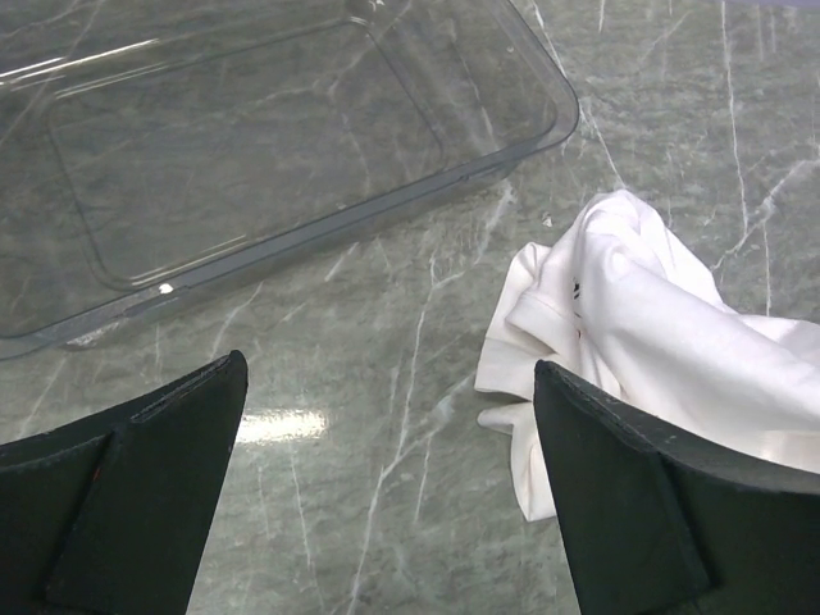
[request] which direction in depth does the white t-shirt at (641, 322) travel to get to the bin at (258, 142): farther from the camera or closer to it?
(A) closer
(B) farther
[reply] (B) farther
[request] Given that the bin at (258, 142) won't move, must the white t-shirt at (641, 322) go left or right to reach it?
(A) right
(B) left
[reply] (B) left
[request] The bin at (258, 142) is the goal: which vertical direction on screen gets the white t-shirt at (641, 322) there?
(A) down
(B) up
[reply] (B) up
